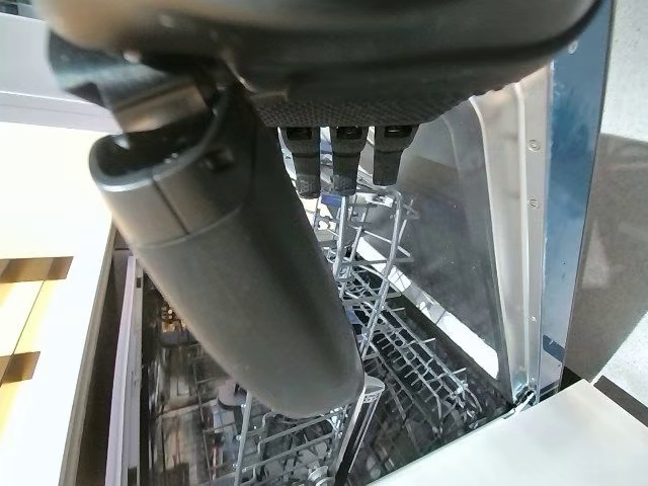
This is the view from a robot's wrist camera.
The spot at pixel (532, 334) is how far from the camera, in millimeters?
340
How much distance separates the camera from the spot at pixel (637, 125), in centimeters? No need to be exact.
46
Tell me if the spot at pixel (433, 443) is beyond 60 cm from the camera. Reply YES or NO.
NO.
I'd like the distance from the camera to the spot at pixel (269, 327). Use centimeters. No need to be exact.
6
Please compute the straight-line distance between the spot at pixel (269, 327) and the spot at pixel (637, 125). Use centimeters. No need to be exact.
67
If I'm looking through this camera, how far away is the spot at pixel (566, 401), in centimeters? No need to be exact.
44
